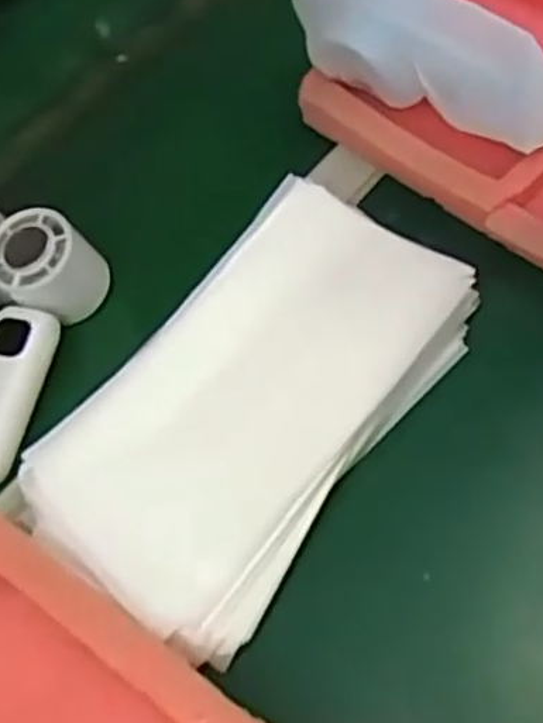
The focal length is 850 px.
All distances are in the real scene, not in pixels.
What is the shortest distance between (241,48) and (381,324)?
29.0cm

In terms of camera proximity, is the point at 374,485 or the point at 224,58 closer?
the point at 374,485

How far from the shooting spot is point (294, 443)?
1.398 feet

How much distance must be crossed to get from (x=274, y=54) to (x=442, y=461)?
0.327 m

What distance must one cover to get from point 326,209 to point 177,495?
0.595 ft

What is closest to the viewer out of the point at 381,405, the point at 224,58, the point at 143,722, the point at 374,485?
the point at 143,722

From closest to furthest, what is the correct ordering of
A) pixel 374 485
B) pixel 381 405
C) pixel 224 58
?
pixel 381 405
pixel 374 485
pixel 224 58

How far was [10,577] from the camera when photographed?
42.9cm

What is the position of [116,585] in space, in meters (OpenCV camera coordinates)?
(-0.071, 0.102, 0.409)

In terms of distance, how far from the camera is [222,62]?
2.030ft

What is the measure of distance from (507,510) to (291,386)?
0.161 m

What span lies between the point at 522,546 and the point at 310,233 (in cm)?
21.9

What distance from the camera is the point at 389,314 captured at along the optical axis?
44.7 centimetres

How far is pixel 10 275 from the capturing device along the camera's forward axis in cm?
49.3

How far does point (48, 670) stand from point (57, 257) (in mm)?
217

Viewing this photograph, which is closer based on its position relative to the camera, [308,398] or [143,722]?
[143,722]

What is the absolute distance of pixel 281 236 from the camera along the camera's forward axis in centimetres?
47.3

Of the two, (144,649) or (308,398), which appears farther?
(308,398)

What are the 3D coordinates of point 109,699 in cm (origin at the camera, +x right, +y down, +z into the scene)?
(-7.1, 15.0, 40.2)

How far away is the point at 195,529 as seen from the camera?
0.415m

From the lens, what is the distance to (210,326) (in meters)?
0.447

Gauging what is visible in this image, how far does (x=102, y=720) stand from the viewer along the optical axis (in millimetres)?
398

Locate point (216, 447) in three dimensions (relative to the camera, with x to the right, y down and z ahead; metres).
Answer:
(-0.026, 0.041, 0.426)
